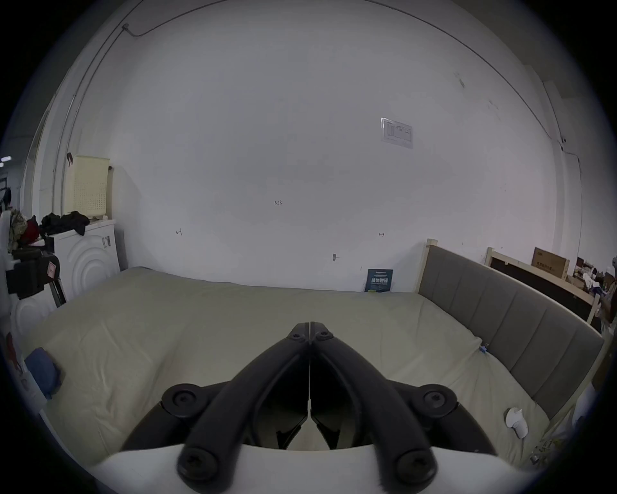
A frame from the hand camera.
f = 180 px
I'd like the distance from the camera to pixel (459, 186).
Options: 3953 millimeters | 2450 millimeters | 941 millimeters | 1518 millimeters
941 millimeters
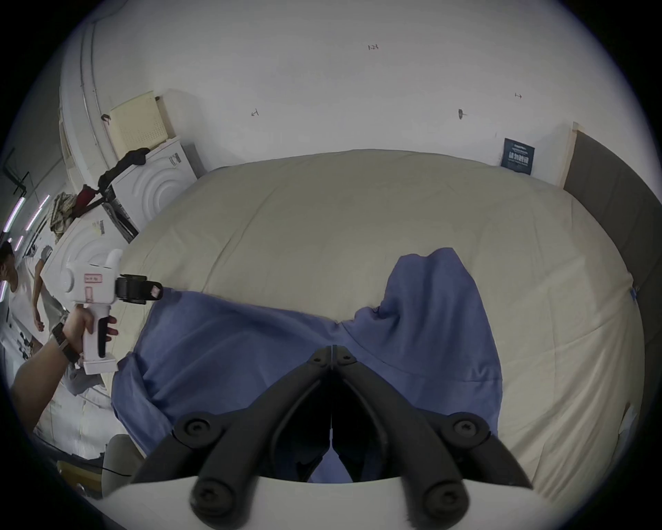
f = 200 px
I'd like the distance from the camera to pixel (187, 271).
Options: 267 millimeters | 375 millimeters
375 millimeters
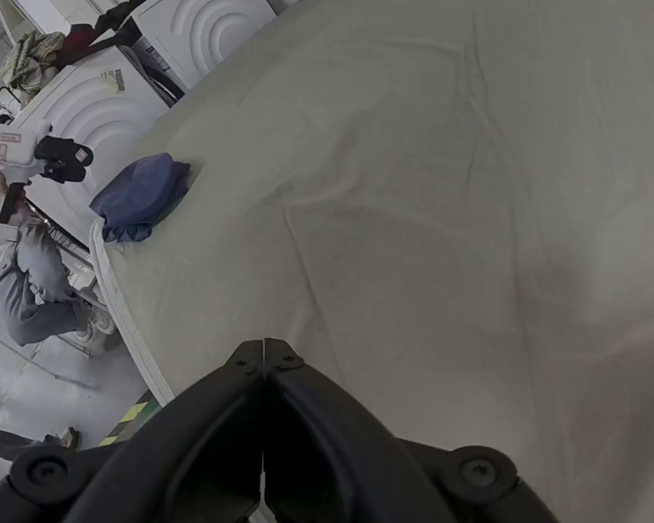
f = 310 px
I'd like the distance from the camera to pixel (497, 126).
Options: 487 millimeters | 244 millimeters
244 millimeters
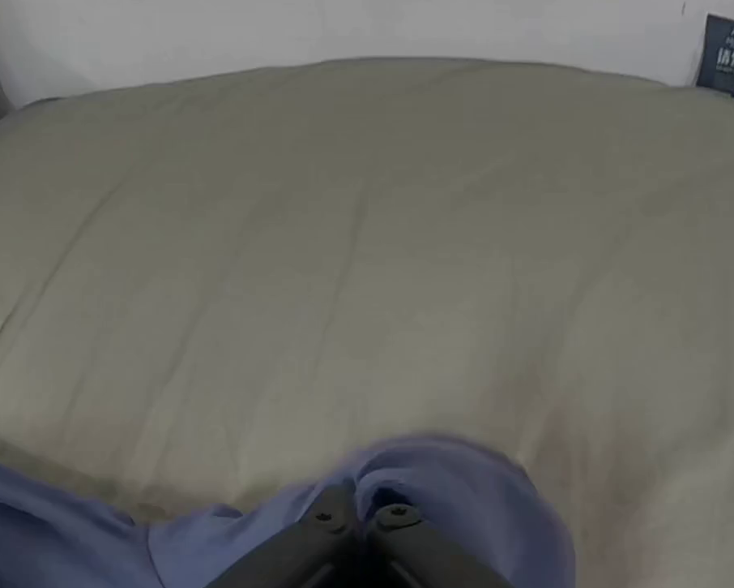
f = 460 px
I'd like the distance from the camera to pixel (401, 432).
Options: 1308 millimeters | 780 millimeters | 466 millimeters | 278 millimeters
278 millimeters
